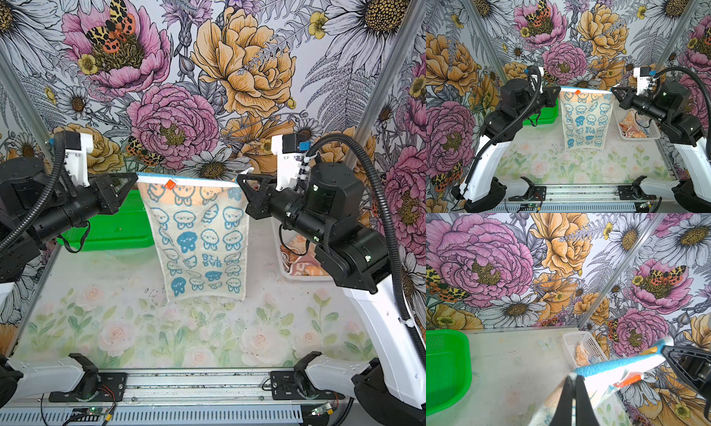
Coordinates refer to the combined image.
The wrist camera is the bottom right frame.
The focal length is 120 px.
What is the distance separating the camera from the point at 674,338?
1.937 feet

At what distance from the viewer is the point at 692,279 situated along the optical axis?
0.527m

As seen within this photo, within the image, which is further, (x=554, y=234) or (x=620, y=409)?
(x=620, y=409)

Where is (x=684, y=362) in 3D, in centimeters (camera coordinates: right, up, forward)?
(21.7, -7.5, 21.5)

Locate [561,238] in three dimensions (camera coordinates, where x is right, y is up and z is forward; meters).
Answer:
(-0.028, 0.334, 0.517)

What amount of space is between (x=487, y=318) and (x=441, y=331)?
0.608 ft

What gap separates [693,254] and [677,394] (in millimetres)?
636

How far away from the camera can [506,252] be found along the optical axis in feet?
1.539

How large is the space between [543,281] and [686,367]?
0.605 m

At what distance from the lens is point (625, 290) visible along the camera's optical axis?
0.779 metres

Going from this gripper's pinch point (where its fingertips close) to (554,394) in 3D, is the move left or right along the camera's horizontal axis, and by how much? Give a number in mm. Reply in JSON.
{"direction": "left", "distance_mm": 19}

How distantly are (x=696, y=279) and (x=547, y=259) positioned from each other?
0.692 meters

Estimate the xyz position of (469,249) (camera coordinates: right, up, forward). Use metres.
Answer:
(-0.335, 0.224, 0.419)

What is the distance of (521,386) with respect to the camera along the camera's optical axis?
22.08 inches

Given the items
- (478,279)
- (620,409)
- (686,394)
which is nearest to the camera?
(478,279)

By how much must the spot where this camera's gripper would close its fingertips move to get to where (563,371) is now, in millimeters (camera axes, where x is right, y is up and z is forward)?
(-33, -231, 609)

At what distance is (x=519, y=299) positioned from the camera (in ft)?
2.116

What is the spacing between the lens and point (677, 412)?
58.7 centimetres

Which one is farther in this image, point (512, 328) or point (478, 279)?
point (512, 328)

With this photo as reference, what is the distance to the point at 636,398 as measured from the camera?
739 mm

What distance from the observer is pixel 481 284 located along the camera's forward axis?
51.2 cm

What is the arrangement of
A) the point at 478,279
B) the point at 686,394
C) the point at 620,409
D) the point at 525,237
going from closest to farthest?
the point at 525,237, the point at 478,279, the point at 686,394, the point at 620,409

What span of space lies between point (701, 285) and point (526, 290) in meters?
0.820

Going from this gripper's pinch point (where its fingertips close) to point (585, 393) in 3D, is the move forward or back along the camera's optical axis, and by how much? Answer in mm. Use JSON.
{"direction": "back", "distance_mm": 20}

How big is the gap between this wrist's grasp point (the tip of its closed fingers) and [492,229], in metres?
0.522

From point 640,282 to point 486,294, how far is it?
827mm

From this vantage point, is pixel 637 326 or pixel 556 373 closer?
pixel 556 373
